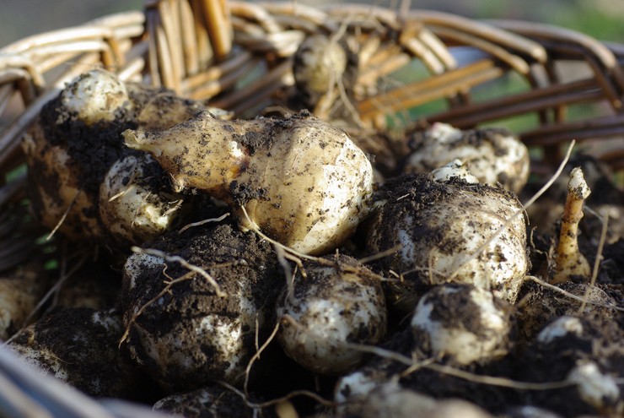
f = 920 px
Input: How long is the pale yellow tuber located at x=270, y=173, as best you can tell?
Output: 8.0 cm
Input: How wide do my fingers need to spread to hold the pale yellow tuber located at x=270, y=173?
Output: 3.7 cm
